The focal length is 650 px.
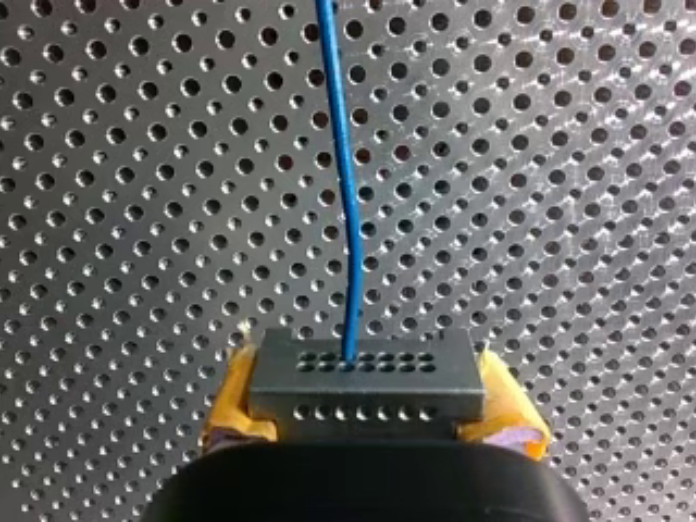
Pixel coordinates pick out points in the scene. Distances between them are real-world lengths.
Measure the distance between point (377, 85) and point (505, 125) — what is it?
6.9 cm

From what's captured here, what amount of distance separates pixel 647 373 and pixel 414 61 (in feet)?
0.771

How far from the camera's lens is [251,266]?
35.7 centimetres

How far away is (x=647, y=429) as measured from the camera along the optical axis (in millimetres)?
412

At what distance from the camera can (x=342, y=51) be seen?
1.029 ft

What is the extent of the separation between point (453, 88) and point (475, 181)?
0.051 metres

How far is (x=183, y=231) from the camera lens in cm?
34.8

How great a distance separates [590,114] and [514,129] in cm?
3.8

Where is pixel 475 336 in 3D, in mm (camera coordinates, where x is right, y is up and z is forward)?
(75, -44, 381)

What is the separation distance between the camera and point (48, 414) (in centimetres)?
39.2

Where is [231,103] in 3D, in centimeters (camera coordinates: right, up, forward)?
(-5.7, 7.7, 32.2)

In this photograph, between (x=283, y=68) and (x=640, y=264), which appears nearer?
(x=283, y=68)

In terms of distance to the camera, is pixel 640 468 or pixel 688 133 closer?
pixel 688 133

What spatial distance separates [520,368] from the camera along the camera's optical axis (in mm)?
391

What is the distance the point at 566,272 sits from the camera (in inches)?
14.39

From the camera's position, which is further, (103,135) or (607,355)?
(607,355)

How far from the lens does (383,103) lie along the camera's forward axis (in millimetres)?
324
